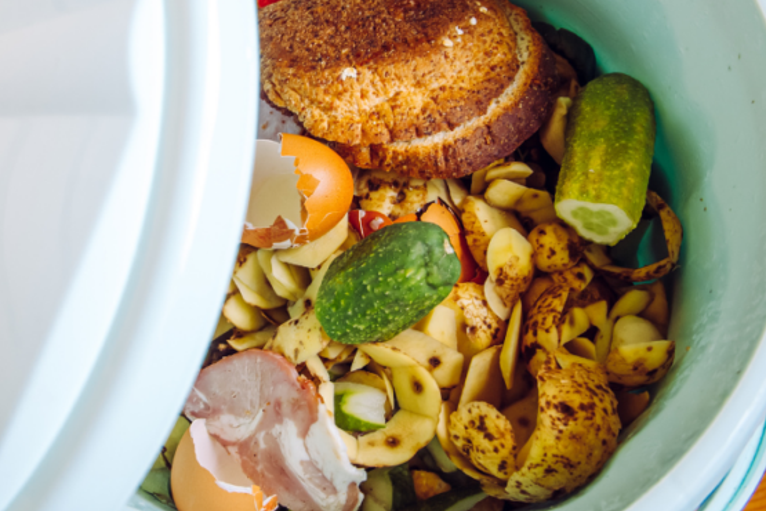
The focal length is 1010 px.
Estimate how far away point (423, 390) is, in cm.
32.8
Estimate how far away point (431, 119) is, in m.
0.351
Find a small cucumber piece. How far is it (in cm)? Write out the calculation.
Pixel: (606, 159)
Endpoints: (595, 242), (619, 73)
Apparent size = sqrt((619 - 595)^2 + (242 - 73)^2) = 171 px
Real size ≈ 5.6 cm
Distance from the camera = focal length * real size / apparent size = 1010 * 5.6 / 171 = 33.1 cm
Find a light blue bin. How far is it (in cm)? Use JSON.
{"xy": [711, 156], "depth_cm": 33.2}
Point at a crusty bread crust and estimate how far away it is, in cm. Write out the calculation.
Pixel: (409, 64)
Endpoints: (261, 37), (555, 89)
Apparent size = sqrt((555 - 261)^2 + (89 - 37)^2) = 299 px
Real size ≈ 10.5 cm
Distance from the camera = focal length * real size / apparent size = 1010 * 10.5 / 299 = 35.5 cm
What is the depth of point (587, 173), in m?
0.328
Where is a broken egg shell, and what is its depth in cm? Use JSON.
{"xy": [214, 488], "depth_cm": 31.5}
